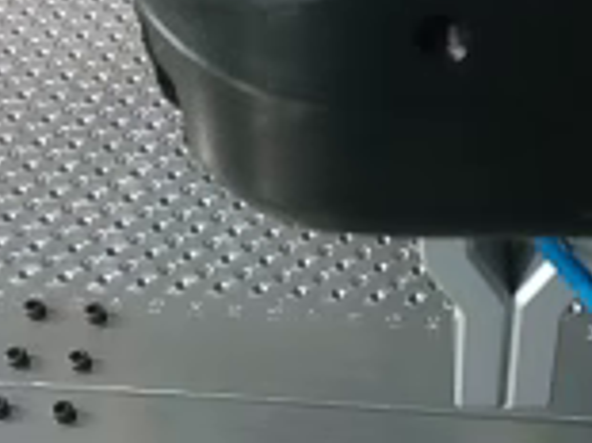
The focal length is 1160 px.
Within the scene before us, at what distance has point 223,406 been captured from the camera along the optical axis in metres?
0.542

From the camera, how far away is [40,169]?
2.191ft

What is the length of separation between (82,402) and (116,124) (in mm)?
202

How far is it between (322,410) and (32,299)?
0.162 m

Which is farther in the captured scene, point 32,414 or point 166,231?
point 166,231

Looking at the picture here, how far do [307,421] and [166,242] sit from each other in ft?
0.461

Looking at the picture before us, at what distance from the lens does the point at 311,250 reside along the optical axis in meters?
0.613

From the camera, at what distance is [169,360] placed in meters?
0.564

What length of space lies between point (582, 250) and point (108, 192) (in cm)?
25.9

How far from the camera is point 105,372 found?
56.2 centimetres

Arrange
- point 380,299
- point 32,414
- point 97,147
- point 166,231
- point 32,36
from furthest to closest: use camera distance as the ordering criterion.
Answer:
1. point 32,36
2. point 97,147
3. point 166,231
4. point 380,299
5. point 32,414

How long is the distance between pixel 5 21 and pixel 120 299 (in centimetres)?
25.7

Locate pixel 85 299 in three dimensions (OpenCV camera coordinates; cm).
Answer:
(-10.5, 4.0, 59.6)

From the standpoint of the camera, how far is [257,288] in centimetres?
59.6

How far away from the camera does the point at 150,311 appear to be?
23.16 inches

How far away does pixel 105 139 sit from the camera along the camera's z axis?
683mm

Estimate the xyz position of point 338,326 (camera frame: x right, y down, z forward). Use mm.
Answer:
(21, 52, 573)

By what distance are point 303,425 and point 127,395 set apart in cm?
8.5

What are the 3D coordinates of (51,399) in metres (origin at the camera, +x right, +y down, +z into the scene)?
(-0.114, 0.083, 0.553)

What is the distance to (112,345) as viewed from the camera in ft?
1.881

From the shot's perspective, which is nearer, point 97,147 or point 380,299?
point 380,299

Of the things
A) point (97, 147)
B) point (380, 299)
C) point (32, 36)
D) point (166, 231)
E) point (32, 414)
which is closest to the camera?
point (32, 414)
